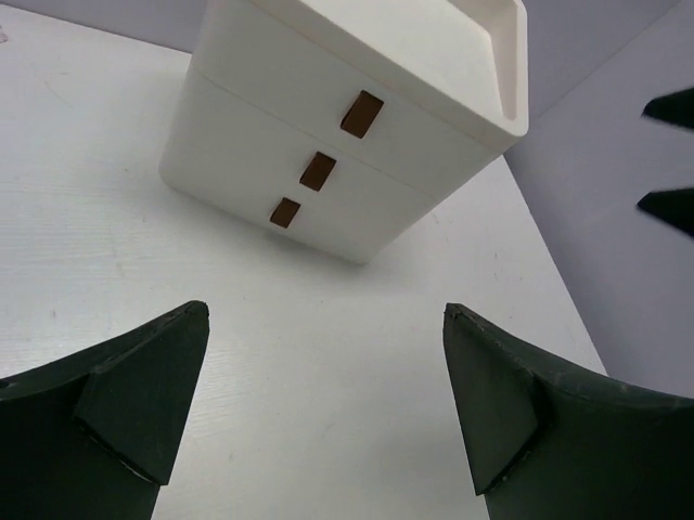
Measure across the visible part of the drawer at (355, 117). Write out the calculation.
True size ≈ 24.7 cm
Endpoints: (205, 26), (462, 183)
Apparent size = √((462 − 205)² + (183 − 26)²) = 301 px
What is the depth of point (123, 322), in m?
0.371
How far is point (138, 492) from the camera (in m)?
0.100
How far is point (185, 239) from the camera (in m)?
0.435
